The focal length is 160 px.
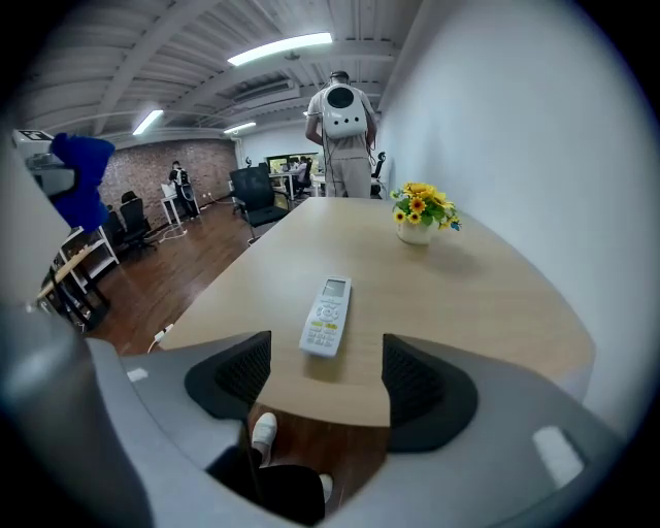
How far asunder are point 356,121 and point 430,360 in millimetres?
1255

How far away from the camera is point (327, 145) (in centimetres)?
96.5

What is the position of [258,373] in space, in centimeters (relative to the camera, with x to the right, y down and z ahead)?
(-3.8, 6.1, 6.8)

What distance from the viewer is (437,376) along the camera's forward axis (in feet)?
0.136

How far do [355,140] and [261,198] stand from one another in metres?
1.230

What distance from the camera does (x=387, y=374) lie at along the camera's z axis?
0.242ft

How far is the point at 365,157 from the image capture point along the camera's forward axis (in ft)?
3.145

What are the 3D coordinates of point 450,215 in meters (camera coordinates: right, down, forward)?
(0.324, -0.119, 0.349)

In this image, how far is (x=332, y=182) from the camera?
108.2 cm

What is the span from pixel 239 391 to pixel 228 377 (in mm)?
13

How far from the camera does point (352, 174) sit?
1010 millimetres

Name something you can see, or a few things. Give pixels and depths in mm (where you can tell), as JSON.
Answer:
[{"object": "white remote control", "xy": [327, 317]}, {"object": "white backpack", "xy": [340, 129], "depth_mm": 870}]

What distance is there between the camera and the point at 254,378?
6.4cm

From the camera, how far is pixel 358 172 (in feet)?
3.275
